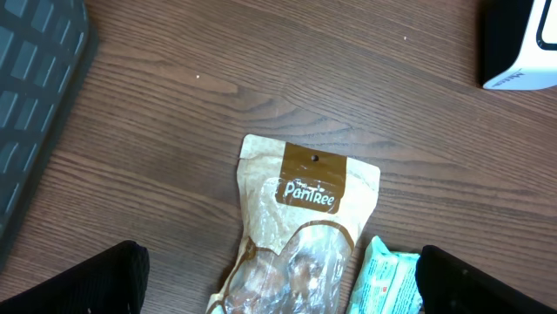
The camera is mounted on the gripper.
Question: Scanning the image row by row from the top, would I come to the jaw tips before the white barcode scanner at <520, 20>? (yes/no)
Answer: No.

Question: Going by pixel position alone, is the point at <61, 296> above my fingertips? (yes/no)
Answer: No.

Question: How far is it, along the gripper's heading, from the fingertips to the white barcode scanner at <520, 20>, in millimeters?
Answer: 237mm more.

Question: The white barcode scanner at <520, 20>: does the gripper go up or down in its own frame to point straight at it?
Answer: Go up.

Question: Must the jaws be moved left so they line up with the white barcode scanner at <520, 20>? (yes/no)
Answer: no

